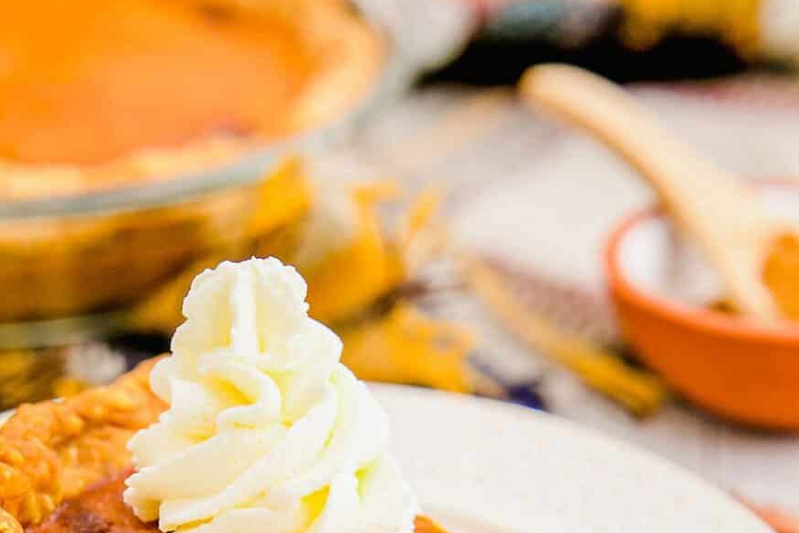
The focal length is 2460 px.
What distance is point (704, 363) from the camera at?
a: 57.9 centimetres b: 27.6 centimetres
-> a
distance from camera to the whipped cream swirl?
a: 30.2 centimetres b: 46.2 centimetres c: 70.5 centimetres
-> b
How far is point (452, 157) beyond point (16, 477) as seen from the camera?
a: 84.6 centimetres b: 50.6 centimetres c: 30.2 centimetres
-> c
Depth estimate for the wooden spoon, please.
a: 30.4 centimetres b: 61.2 centimetres
-> b
How much distance separates the camera from point (357, 196)?
a: 122.1 centimetres b: 60.9 centimetres c: 244.8 centimetres d: 30.4 centimetres
-> b
